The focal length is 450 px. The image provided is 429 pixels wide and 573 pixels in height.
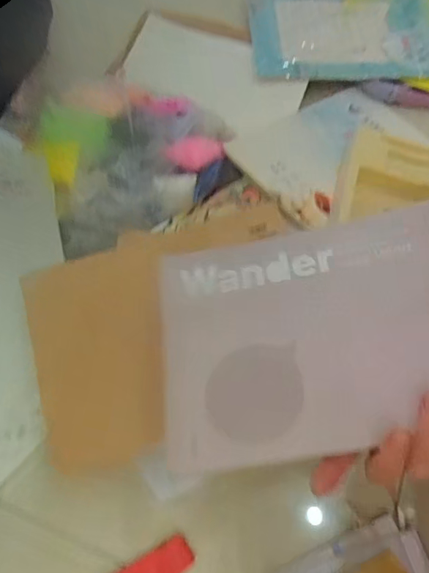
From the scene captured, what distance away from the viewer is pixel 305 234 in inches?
15.46

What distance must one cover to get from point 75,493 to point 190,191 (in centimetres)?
32.8

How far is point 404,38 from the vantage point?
64.5 centimetres

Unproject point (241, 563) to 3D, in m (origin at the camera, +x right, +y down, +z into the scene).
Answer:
(0.024, 0.246, 0.396)

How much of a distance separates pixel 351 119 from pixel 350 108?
0.019 m

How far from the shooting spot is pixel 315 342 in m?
0.345

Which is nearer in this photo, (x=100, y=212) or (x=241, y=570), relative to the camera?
(x=241, y=570)

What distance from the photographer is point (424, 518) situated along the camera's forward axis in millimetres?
408

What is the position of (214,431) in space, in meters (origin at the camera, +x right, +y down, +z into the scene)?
(0.000, 0.109, 0.336)

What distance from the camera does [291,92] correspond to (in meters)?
0.590

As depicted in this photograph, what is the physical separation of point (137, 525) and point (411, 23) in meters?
0.746

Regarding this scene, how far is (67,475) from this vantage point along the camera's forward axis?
1.407ft

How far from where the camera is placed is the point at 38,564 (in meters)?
0.404

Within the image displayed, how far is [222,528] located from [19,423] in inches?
8.87

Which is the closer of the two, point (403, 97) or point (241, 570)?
point (241, 570)

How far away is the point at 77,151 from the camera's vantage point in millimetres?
459

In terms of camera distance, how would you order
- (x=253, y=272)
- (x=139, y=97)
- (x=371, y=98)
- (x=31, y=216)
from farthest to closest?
(x=371, y=98)
(x=139, y=97)
(x=31, y=216)
(x=253, y=272)

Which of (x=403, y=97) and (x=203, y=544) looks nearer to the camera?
(x=203, y=544)

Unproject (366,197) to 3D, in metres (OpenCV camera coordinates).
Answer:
(0.171, -0.100, 0.504)

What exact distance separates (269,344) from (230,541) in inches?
7.65

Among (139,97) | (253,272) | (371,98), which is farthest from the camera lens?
(371,98)

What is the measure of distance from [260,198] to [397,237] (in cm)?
17.7

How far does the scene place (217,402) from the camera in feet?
1.136
